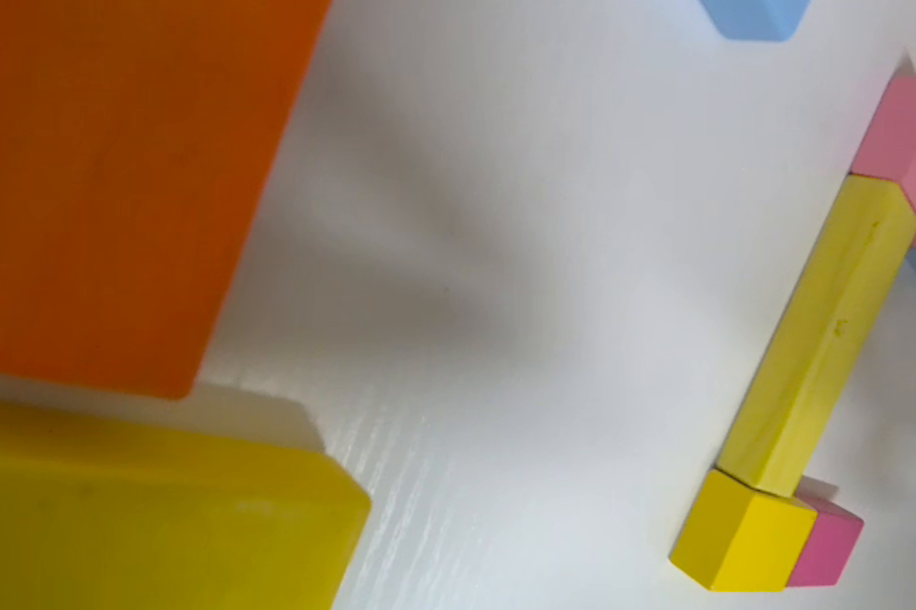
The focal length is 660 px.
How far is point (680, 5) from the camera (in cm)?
12.5
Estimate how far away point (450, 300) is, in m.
0.113
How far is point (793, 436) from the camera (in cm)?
19.2
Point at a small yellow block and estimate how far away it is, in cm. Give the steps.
Location: (746, 531)
Endpoints: (719, 592), (763, 493)
Size in pixels = √((763 − 719)² + (592 − 493)²) = 108 px
Real size ≈ 3.0 cm
Distance from the camera = focal length × real size / size in pixels = 660 × 3.0 / 108 = 18.3 cm
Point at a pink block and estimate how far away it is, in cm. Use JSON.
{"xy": [912, 152], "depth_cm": 18.3}
